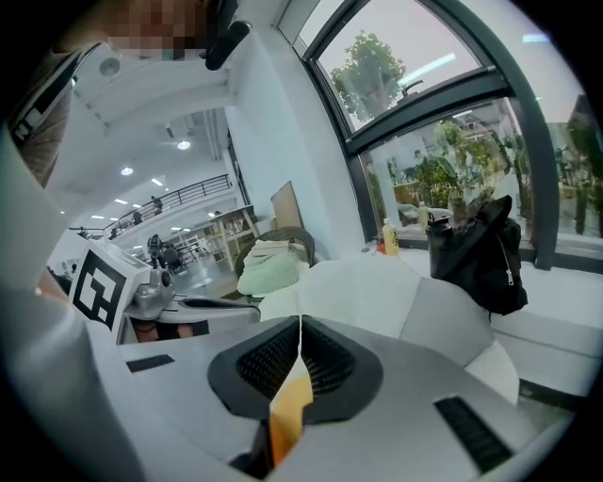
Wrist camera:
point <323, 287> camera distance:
51.9 centimetres
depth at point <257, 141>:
128.9 centimetres
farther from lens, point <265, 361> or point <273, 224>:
point <273, 224>
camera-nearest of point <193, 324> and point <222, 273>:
point <193, 324>
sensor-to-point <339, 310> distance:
46.9 centimetres
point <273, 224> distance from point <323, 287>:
137.2 centimetres
